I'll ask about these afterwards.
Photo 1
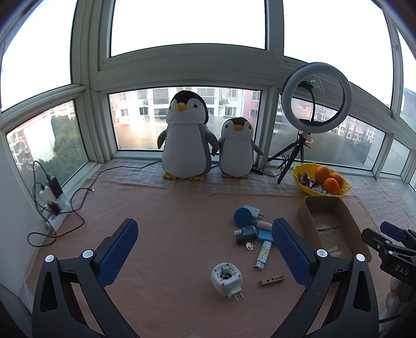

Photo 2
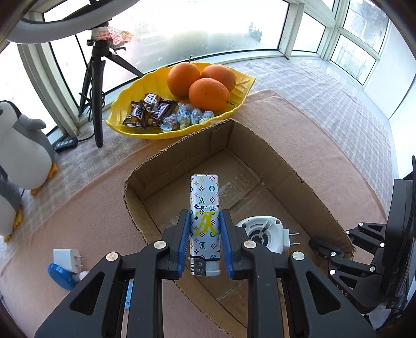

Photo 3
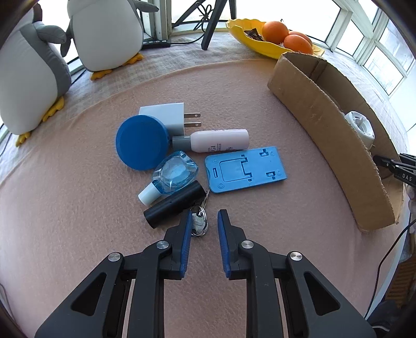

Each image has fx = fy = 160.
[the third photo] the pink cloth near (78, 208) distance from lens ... 12.2 cm
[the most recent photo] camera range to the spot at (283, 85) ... 16.7 cm
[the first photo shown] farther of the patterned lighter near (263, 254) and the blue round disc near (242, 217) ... the blue round disc
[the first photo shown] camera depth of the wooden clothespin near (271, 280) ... 26.1 cm
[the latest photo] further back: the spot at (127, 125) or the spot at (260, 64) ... the spot at (260, 64)
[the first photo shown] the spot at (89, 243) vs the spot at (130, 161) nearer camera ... the spot at (89, 243)
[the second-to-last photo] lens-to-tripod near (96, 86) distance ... 18.9 cm
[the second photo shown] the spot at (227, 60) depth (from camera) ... 42.6 cm
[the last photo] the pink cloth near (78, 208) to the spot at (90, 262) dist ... 5.6 cm
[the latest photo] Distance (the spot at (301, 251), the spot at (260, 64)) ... 29.9 cm
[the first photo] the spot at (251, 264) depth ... 30.9 cm
